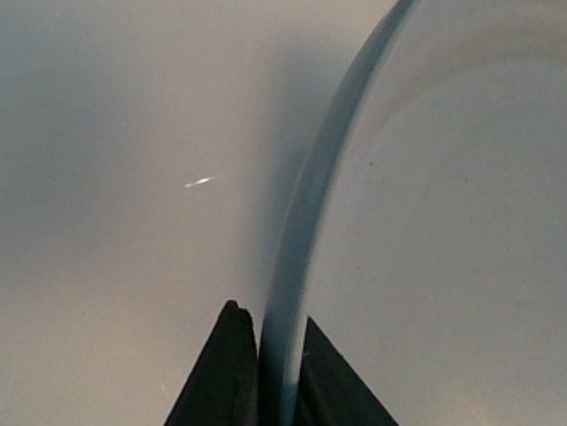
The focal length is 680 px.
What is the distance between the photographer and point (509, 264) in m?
0.15

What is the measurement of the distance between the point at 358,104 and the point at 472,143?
58 millimetres

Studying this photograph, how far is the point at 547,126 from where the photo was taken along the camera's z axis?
0.529 feet

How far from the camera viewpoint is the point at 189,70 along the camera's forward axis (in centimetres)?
50.0

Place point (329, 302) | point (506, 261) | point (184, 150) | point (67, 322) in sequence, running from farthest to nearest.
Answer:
1. point (184, 150)
2. point (67, 322)
3. point (506, 261)
4. point (329, 302)

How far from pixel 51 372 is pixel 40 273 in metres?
0.06

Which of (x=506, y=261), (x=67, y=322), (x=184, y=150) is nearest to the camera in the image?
(x=506, y=261)

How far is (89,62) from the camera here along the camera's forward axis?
1.463 ft

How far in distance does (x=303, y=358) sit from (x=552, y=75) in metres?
0.11

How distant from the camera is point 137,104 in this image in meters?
0.46

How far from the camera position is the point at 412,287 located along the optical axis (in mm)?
132

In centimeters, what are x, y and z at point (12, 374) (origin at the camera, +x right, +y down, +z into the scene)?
(-15.3, 9.2, 37.4)

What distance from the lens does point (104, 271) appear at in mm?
423

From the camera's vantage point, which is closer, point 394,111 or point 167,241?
point 394,111

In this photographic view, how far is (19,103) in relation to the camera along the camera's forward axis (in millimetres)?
408

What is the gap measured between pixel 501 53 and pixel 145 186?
13.23 inches

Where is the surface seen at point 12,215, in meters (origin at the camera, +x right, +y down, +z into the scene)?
(-0.162, 0.002, 0.391)

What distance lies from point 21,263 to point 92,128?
103mm

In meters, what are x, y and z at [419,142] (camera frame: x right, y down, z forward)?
(0.026, -0.014, 0.134)

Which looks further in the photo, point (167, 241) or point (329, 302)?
point (167, 241)

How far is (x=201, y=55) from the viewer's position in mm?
511

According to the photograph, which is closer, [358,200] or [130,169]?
[358,200]
